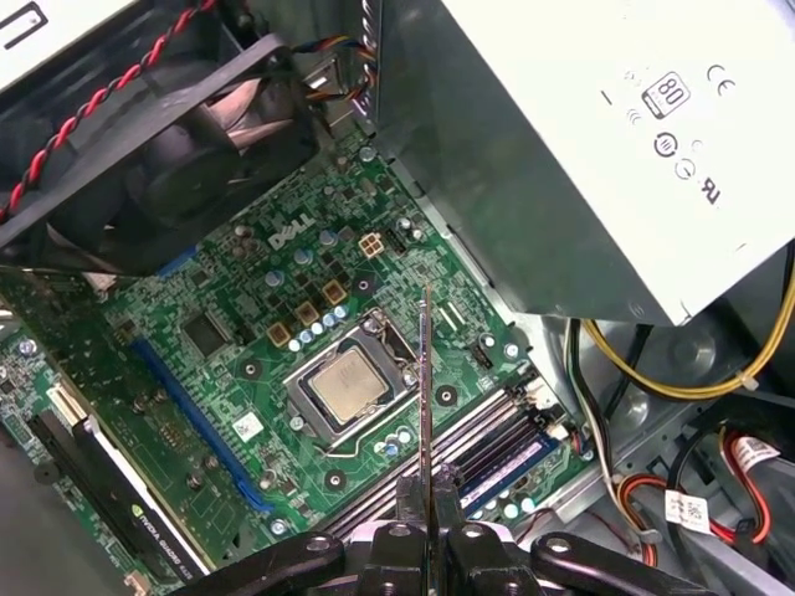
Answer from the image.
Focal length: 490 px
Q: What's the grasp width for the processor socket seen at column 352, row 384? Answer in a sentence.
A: The physical width of the processor socket seen at column 352, row 384 comes out to 4.6 centimeters.
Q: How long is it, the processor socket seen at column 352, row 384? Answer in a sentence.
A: Along its longest axis, the processor socket seen at column 352, row 384 measures 6.7 centimeters.
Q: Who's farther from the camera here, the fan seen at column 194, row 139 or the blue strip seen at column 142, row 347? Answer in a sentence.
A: When the fan seen at column 194, row 139 and the blue strip seen at column 142, row 347 are compared by camera distance, the farther is the blue strip.
